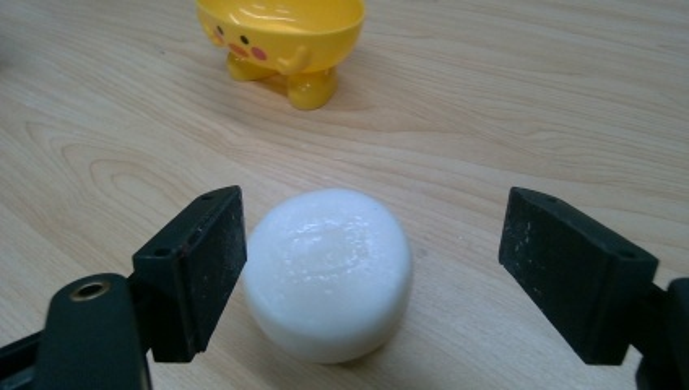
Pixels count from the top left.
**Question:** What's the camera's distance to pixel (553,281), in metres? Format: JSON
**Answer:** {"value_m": 0.078}

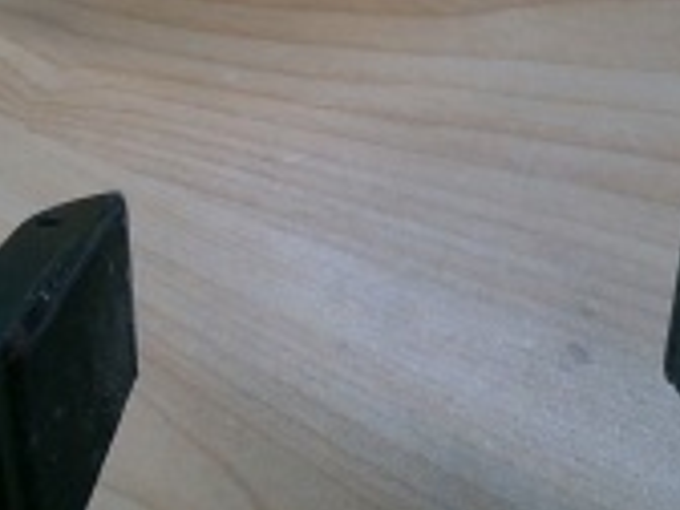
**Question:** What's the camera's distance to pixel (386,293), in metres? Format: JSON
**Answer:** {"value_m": 0.154}

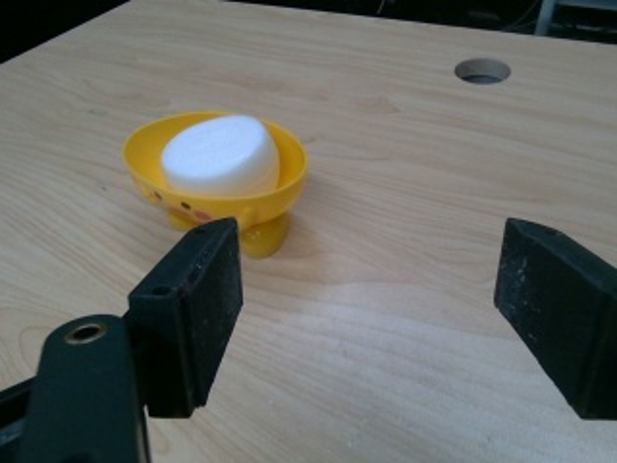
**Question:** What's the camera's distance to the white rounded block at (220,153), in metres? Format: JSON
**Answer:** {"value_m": 0.233}

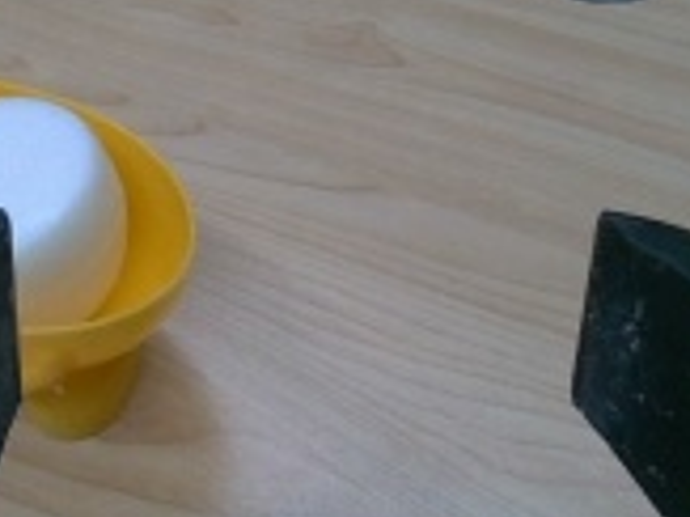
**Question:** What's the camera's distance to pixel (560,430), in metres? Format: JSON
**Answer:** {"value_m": 0.243}

